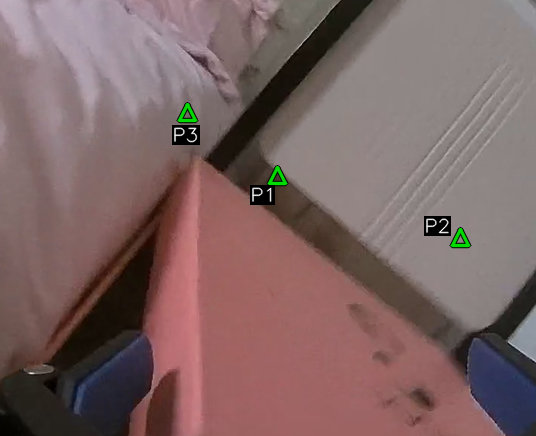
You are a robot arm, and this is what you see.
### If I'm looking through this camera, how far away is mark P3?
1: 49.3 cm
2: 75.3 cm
1

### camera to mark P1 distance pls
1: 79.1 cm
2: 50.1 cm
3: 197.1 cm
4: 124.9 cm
2

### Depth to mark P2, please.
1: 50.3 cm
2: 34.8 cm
1

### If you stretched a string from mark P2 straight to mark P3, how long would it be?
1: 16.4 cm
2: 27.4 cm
2

